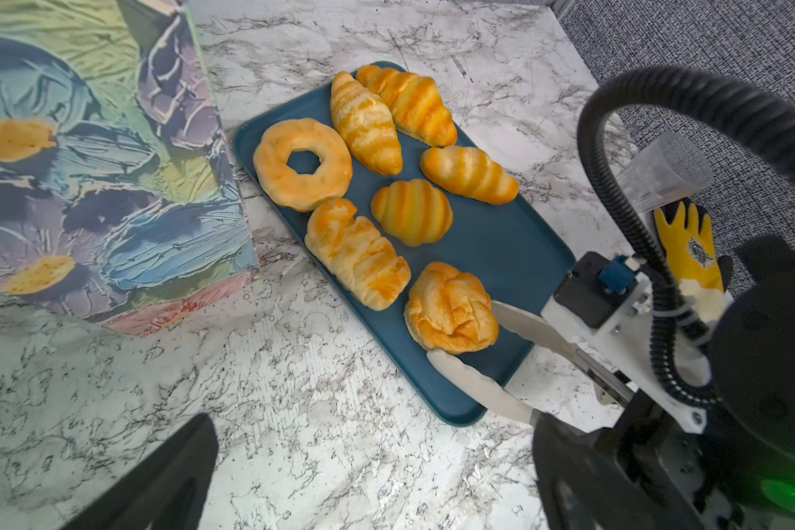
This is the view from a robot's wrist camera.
distance, fingertips to the floral paper bag @ (43,124) (inches) = 5.6
the knotted bun @ (451,308) offset from gripper (L/R) (inches) = 3.0 right
distance, fingertips to the blue tray @ (511,250) (inches) = 14.1
